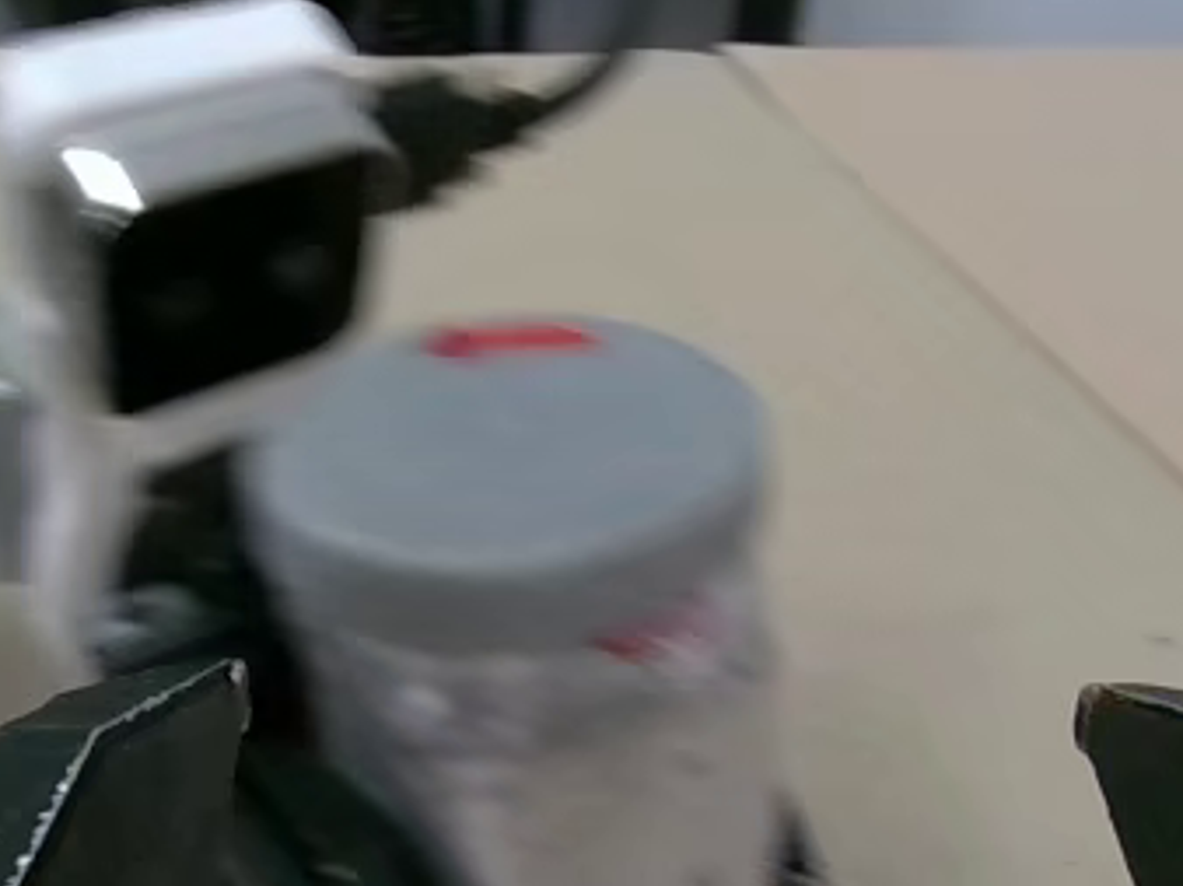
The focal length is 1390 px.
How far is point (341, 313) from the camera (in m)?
0.184
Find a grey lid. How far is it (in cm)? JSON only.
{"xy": [516, 485], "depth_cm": 13.2}
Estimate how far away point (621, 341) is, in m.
0.150
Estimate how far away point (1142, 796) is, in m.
0.095
